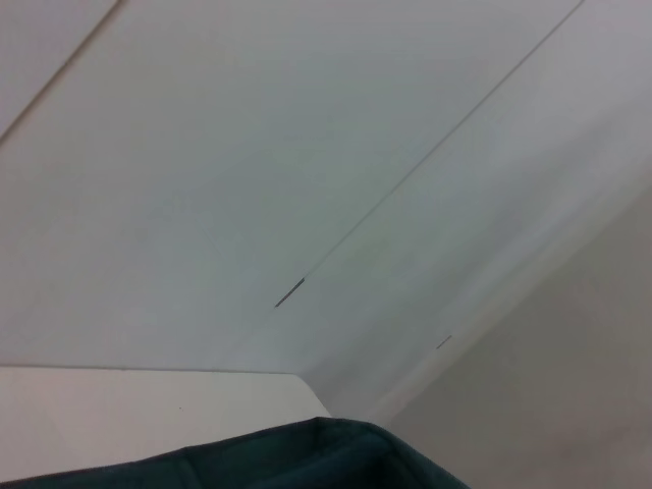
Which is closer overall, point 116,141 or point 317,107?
point 116,141

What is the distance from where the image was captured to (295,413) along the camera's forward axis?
78.6 cm

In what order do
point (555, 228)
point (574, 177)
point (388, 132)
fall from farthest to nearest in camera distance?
point (555, 228) > point (574, 177) > point (388, 132)

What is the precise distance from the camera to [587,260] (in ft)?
5.03

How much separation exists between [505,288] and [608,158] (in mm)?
383

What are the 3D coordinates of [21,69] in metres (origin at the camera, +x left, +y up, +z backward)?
(0.138, 0.083, -0.292)

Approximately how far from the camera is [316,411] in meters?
0.84

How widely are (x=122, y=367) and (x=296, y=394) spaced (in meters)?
0.33

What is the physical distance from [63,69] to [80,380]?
0.29 metres

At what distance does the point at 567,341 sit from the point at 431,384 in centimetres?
35.3

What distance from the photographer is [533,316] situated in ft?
5.13

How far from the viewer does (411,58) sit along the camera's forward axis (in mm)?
469

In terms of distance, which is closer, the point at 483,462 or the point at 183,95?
the point at 183,95

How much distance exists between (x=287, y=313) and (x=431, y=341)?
0.63 meters

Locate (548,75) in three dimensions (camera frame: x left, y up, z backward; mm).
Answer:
(-235, 176, -641)

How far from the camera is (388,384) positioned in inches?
51.14

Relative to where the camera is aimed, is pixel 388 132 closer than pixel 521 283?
Yes

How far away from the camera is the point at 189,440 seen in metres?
0.56

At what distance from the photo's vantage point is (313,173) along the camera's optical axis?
506mm

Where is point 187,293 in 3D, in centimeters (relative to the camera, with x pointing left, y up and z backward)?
(11.2, -4.0, -53.0)

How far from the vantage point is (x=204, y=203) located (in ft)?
1.47

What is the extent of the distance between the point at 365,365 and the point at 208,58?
792 millimetres

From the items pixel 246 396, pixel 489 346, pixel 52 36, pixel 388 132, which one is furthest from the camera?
pixel 489 346
